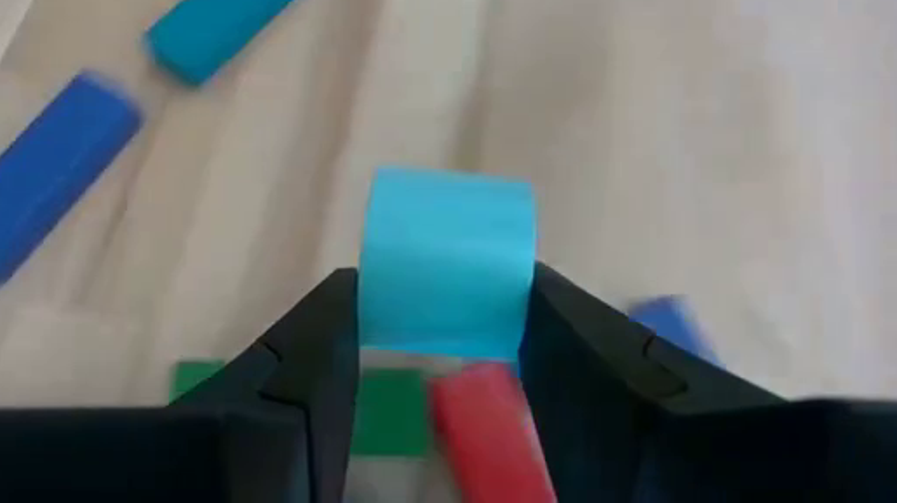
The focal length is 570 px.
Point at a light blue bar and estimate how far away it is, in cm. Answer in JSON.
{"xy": [450, 235], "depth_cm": 9.6}
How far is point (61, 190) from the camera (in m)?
0.187
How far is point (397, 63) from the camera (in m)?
0.222
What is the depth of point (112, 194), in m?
0.198
